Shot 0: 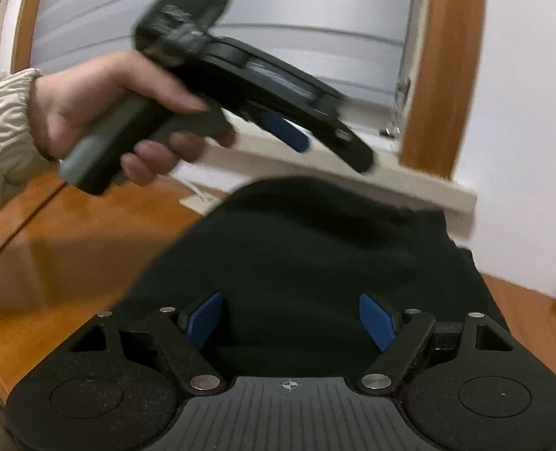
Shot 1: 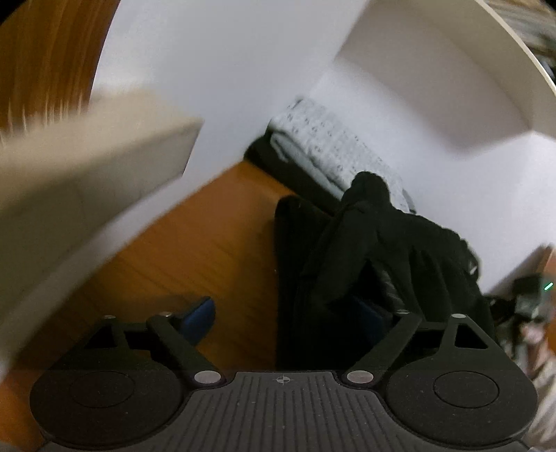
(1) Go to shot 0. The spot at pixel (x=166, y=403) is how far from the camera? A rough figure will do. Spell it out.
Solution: forty-nine millimetres
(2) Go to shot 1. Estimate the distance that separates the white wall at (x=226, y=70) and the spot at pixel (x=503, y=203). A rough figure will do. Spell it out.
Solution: eight hundred twelve millimetres
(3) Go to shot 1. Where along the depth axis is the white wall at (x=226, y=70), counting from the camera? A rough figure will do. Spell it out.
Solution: one hundred fifty-one millimetres
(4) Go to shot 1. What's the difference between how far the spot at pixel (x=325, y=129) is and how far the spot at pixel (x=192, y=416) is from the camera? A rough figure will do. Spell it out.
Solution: three hundred eighty-three millimetres
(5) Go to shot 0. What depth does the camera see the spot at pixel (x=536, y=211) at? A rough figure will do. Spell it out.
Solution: two hundred ninety-three millimetres
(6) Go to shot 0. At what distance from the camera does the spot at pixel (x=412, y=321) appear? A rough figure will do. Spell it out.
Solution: eighty-two millimetres
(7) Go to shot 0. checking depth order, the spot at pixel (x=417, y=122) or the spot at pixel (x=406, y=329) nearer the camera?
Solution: the spot at pixel (x=406, y=329)
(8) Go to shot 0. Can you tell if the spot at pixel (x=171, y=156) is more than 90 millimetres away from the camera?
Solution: yes
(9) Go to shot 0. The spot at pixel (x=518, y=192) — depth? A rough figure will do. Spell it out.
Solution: two hundred ninety-six millimetres
